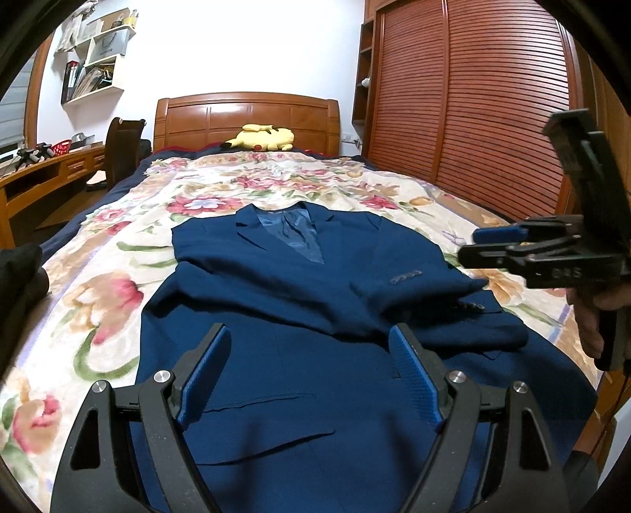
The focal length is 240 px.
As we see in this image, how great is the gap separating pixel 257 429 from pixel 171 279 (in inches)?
7.05

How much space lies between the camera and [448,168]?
870mm

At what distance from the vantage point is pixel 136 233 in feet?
1.246

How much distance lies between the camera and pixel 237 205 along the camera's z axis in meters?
0.561

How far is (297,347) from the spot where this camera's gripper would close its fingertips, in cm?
7.5

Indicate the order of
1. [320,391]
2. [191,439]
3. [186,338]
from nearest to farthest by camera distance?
[191,439], [320,391], [186,338]

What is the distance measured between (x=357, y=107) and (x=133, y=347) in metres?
1.932

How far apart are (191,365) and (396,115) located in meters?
1.489

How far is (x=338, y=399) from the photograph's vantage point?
15.6 centimetres

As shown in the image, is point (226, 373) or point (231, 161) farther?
point (231, 161)

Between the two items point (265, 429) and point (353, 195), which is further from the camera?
point (353, 195)

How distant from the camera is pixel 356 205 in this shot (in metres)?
0.623

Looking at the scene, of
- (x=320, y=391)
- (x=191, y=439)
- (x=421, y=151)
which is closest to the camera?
(x=191, y=439)

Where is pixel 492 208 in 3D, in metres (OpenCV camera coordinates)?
(0.673, -0.209, 0.688)

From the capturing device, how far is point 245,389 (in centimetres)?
15.8

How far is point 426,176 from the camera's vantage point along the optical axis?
3.309 ft

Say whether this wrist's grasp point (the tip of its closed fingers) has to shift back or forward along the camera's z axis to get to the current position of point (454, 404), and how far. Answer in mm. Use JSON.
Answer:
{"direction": "back", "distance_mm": 75}

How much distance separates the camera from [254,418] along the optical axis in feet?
0.451

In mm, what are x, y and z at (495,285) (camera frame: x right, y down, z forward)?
(325, 33, 333)

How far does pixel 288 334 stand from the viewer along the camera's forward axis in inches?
8.19

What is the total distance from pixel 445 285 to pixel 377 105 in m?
1.527

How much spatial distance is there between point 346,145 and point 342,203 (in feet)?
4.402

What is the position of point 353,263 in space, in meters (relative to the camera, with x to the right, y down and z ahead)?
(0.063, -0.004, 0.342)

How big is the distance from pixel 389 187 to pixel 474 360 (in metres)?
0.734

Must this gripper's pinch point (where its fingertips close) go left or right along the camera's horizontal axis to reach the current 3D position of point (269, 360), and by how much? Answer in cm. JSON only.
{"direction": "left", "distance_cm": 3.1}

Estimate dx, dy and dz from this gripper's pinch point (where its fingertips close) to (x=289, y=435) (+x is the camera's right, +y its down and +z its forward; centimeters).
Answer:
(-1.2, 7.3, -0.3)

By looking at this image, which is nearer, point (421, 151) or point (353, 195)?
point (353, 195)
